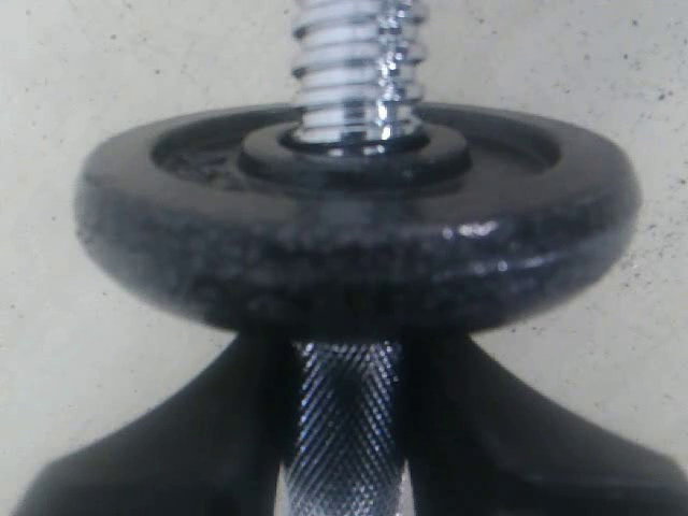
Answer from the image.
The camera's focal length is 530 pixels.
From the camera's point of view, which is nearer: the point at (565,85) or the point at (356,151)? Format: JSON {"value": "point at (356,151)"}
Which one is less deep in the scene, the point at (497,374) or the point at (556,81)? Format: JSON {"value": "point at (497,374)"}
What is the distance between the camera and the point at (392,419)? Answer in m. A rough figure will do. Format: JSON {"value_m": 0.10}
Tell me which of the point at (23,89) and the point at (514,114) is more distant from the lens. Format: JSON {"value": "point at (23,89)"}
